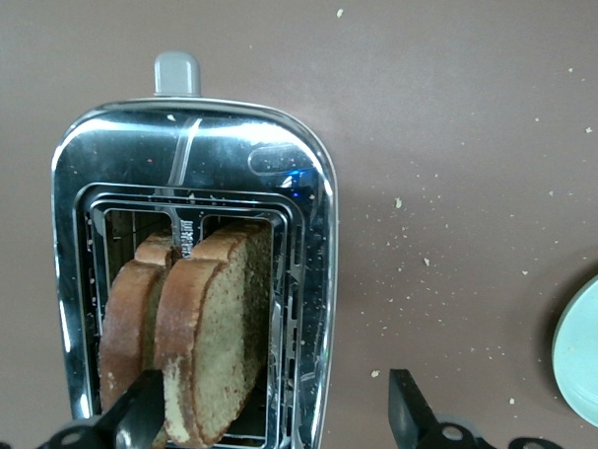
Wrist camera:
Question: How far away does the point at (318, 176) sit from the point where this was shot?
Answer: Around 186 millimeters

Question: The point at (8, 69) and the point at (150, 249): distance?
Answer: Around 297 millimeters

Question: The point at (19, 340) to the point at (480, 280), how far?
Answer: Around 498 millimeters

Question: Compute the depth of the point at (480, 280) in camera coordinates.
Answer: Around 376 millimeters

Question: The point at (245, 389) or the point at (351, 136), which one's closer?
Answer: The point at (245, 389)

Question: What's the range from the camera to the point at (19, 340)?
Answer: Around 420 millimeters

